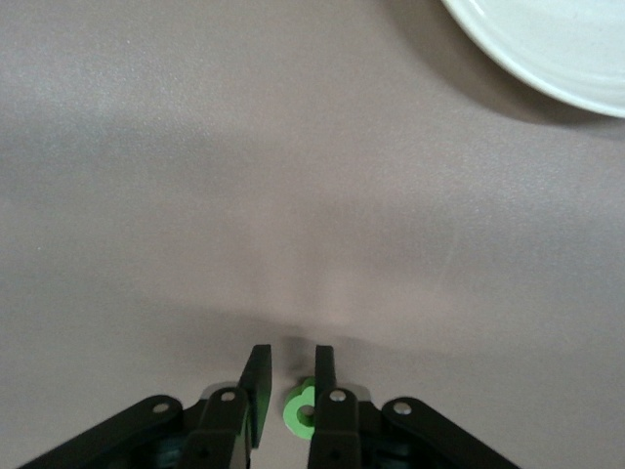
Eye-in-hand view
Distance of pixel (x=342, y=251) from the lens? Around 16cm.
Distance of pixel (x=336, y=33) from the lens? Around 15cm.
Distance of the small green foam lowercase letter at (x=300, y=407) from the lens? Around 17cm.
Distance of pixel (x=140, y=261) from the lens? Around 16cm.
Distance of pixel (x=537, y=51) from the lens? Around 14cm.
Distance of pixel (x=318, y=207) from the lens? Around 16cm.
